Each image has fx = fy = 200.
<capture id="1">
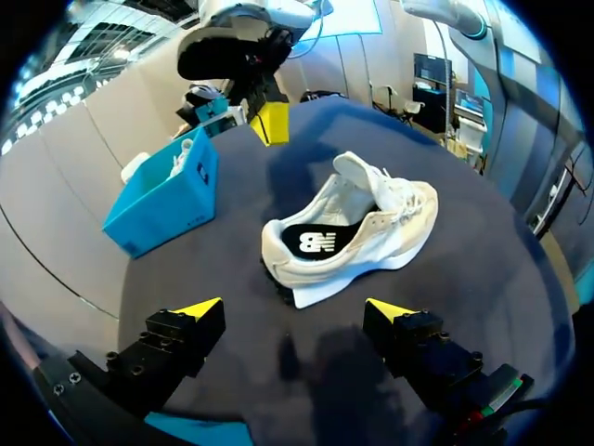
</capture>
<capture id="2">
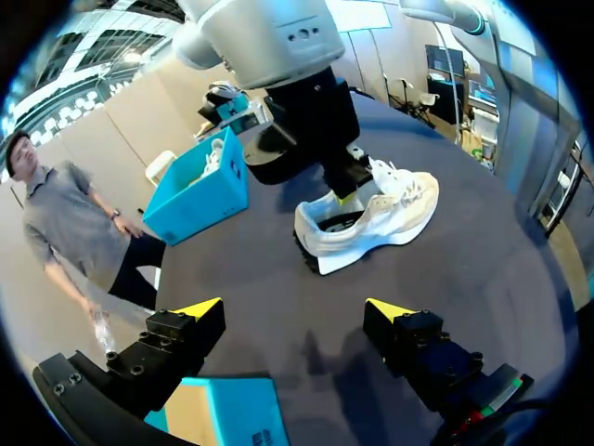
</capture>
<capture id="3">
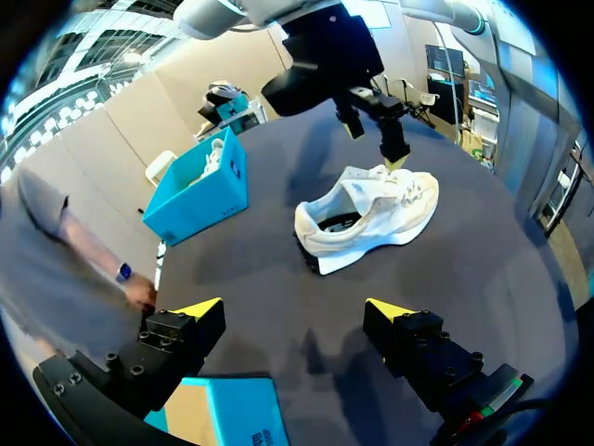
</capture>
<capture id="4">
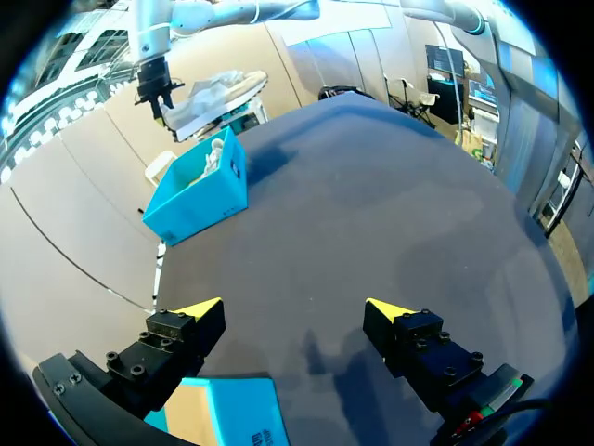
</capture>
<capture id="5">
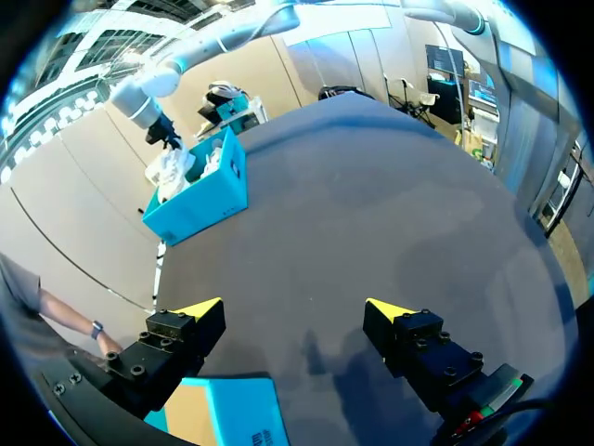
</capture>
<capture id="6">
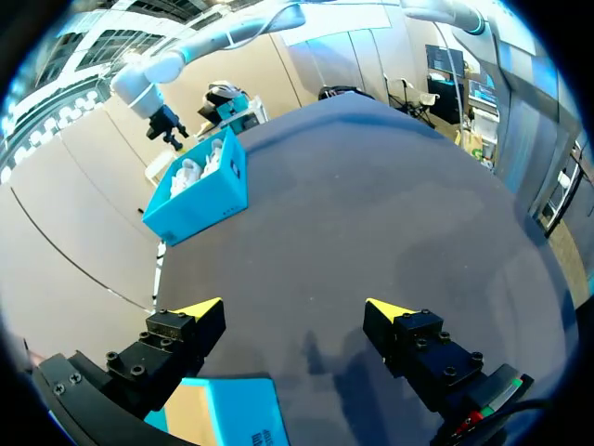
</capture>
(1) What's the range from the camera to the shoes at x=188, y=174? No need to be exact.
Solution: 603 mm
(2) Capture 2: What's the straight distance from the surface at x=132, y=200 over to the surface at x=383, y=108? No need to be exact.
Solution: 2318 mm
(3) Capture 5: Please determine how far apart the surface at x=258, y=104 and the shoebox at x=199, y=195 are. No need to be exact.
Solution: 1802 mm
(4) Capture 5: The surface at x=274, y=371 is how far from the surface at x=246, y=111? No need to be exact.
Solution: 2016 mm
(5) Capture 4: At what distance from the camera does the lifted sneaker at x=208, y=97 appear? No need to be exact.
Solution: 353 mm
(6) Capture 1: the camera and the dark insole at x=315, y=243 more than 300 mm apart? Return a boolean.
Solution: false
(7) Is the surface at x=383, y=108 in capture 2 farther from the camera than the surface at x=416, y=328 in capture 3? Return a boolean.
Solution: true
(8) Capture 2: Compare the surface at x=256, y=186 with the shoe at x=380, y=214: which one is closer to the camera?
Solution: the shoe at x=380, y=214
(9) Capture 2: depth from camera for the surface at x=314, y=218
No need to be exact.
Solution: 323 mm
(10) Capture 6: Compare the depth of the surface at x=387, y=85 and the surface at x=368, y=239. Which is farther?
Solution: the surface at x=387, y=85
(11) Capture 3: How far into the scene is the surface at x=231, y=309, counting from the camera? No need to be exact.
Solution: 343 mm
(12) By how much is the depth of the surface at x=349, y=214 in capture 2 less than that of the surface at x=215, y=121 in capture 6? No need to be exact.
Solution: 1316 mm
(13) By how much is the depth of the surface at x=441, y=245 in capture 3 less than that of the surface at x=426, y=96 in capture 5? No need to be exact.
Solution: 1062 mm
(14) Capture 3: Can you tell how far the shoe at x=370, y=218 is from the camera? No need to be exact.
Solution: 257 mm
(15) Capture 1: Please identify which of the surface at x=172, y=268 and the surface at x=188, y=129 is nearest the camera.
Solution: the surface at x=172, y=268
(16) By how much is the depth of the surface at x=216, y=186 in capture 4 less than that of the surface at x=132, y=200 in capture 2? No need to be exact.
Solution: 1120 mm
